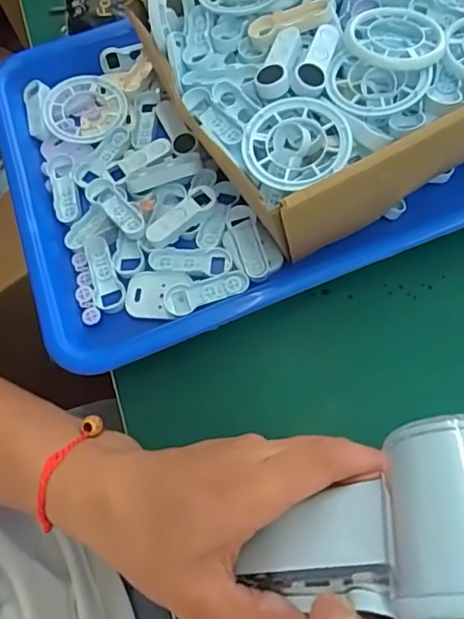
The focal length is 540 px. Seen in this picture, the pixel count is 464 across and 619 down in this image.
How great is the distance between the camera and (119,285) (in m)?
0.332

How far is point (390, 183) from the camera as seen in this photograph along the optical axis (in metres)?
0.280

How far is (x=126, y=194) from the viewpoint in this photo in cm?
34.6

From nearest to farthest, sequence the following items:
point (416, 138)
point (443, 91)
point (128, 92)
point (416, 138) → point (443, 91) → point (128, 92)

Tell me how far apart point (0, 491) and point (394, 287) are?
0.239 metres

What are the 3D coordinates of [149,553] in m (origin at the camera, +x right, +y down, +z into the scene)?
(-0.033, 0.099, 0.234)

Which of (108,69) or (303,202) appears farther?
(108,69)

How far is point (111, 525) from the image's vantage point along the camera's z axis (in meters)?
0.244

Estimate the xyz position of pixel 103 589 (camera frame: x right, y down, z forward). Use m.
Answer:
(-0.075, 0.163, 0.341)

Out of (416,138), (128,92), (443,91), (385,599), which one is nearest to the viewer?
(385,599)

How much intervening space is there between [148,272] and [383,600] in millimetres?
212

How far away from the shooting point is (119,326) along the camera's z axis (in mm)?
323

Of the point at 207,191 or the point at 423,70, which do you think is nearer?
the point at 423,70

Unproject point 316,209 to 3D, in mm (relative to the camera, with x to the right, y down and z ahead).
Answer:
(43, -52, 271)

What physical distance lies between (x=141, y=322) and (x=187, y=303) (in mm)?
28

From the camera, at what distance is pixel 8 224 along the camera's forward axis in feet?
2.123

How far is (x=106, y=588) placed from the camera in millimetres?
344

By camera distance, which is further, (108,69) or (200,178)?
(108,69)

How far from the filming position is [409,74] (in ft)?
0.907

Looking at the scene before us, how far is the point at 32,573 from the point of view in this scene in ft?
1.044

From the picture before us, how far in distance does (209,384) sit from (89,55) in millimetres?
260

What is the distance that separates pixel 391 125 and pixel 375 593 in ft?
0.702

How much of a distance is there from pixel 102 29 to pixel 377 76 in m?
0.216
